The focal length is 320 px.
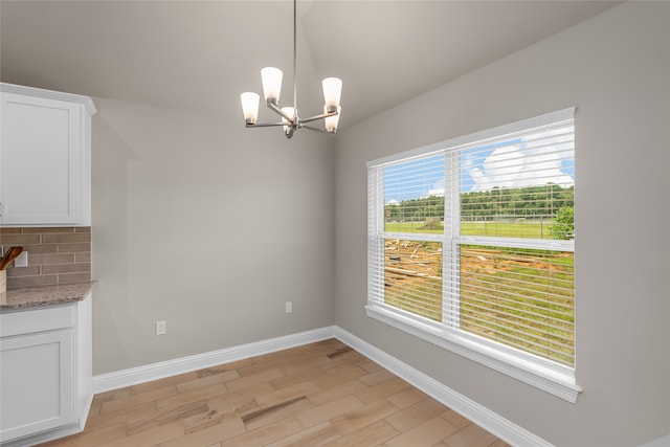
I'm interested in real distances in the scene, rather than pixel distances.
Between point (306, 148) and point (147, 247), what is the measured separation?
1.89m

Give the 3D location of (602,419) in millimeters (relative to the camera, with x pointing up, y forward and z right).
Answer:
(-1006, 1658, 1375)

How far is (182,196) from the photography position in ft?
9.87

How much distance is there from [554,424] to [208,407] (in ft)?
7.63

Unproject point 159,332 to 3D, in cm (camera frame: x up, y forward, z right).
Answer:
(-99, 293, -159)

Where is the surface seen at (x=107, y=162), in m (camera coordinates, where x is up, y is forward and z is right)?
(0.51, 2.70, -1.91)

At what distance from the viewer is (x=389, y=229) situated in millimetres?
3199

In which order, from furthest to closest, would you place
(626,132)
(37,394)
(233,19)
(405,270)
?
(405,270), (233,19), (37,394), (626,132)

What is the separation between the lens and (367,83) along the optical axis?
2855mm

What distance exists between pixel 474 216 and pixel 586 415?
1.30m

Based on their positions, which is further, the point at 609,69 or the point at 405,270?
the point at 405,270

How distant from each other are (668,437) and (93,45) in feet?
11.0

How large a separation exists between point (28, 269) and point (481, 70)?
363cm

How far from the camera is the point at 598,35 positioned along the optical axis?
1686mm

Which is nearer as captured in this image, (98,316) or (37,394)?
(37,394)

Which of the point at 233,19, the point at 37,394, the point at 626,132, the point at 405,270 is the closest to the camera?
the point at 626,132

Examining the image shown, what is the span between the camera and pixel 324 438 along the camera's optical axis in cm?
214

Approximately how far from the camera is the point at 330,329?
386 cm

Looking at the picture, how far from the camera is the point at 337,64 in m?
2.82

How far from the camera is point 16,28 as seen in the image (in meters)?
2.17

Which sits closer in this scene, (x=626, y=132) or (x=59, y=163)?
(x=626, y=132)

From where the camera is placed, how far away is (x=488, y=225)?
228cm

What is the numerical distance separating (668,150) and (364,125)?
237 centimetres
